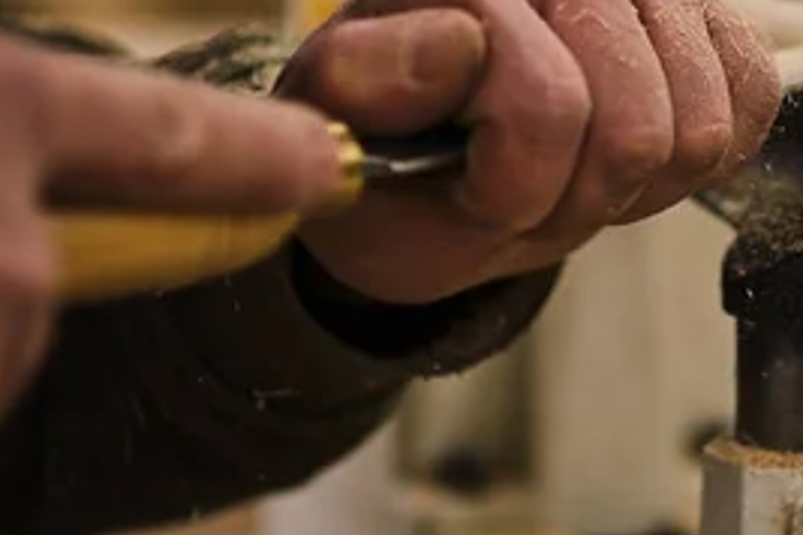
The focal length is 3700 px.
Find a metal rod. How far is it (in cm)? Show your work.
Location: (792, 389)
Edge pixels: (780, 326), (801, 452)
Size in pixels = √((801 - 780)² + (452 - 326)²) = 128 px
True size ≈ 3.5 cm
Distance from the camera = focal length × true size / size in pixels = 3700 × 3.5 / 128 = 101.2 cm
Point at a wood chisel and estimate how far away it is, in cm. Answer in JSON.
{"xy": [257, 238], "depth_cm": 83.2}
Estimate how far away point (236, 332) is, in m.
1.084
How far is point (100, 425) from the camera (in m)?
1.131
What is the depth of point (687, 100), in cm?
93.2
